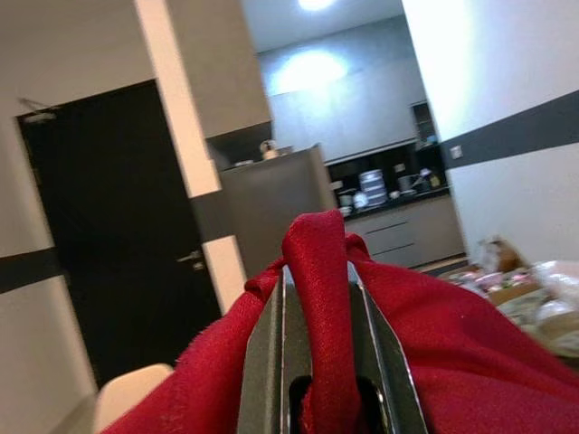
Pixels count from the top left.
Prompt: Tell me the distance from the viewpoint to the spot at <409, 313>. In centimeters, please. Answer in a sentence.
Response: As far as I can tell, the spot at <409, 313> is 10.4 centimeters from the camera.

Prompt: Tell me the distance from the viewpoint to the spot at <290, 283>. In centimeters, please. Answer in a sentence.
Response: As far as I can tell, the spot at <290, 283> is 8.5 centimeters from the camera.

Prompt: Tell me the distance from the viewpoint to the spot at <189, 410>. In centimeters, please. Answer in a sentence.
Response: As far as I can tell, the spot at <189, 410> is 8.5 centimeters from the camera.

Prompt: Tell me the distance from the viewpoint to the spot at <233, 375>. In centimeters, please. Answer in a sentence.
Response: As far as I can tell, the spot at <233, 375> is 8.9 centimeters from the camera.

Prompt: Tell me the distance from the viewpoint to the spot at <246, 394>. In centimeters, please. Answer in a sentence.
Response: As far as I can tell, the spot at <246, 394> is 6.8 centimeters from the camera.

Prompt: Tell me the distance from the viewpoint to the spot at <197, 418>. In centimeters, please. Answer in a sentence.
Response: As far as I can tell, the spot at <197, 418> is 8.4 centimeters from the camera.

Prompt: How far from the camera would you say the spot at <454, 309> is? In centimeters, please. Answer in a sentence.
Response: Along the camera's viewing axis, the spot at <454, 309> is 10.5 centimeters out.

